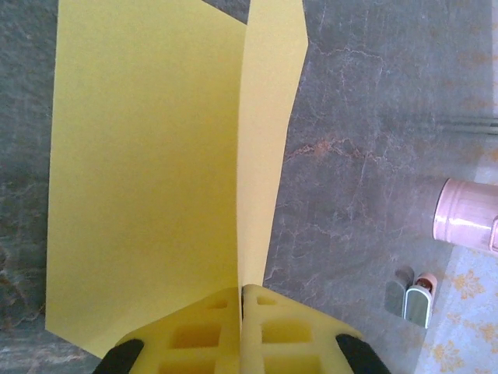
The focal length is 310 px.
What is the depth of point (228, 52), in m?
0.110
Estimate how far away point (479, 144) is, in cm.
57.2
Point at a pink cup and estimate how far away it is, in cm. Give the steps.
Location: (465, 218)
Endpoints: (464, 245), (474, 182)
Apparent size = √((474 − 464)² + (245 − 182)²) = 64 px
Actual size ≈ 8.5 cm
Depth = focal length × actual size / apparent size = 310 × 8.5 / 64 = 41.2 cm
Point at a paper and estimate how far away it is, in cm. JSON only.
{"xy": [142, 199], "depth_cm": 9.8}
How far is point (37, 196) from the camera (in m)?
0.079
